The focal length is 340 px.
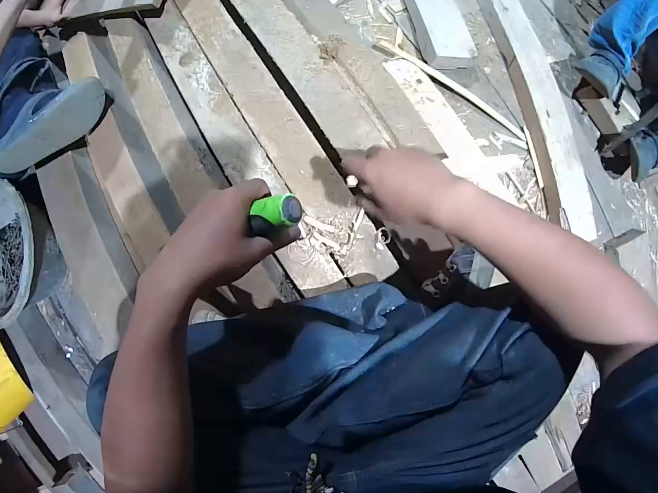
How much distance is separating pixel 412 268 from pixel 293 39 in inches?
16.82

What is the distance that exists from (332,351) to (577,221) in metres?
0.581

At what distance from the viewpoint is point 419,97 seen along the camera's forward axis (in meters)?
0.600

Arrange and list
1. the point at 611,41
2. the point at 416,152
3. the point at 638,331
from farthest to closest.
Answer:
1. the point at 611,41
2. the point at 416,152
3. the point at 638,331

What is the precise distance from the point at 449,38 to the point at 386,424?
2.260 feet

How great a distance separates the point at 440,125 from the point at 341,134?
22.9 cm

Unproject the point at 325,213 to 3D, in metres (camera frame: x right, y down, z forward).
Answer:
(-0.005, -0.050, 0.511)

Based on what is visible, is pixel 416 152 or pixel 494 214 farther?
pixel 416 152

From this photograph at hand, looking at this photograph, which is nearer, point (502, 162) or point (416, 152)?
point (416, 152)

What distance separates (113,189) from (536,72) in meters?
0.882

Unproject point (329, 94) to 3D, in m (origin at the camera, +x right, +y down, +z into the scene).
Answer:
(-0.002, -0.242, 0.504)

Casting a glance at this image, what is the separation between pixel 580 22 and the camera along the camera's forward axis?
649 mm

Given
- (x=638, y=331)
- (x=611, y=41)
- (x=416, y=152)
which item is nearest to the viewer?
(x=638, y=331)

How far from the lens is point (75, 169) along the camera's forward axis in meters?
0.521

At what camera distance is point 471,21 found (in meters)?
0.626

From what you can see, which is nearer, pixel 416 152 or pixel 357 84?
pixel 416 152

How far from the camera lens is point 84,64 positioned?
485 mm

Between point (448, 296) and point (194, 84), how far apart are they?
522mm

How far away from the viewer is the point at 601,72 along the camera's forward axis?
18.73 inches

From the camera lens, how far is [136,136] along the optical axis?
55.0 cm

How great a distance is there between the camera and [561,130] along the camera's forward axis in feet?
1.910

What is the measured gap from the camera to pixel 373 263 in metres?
0.517

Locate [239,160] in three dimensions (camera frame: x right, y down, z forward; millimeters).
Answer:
(-142, -135, 514)
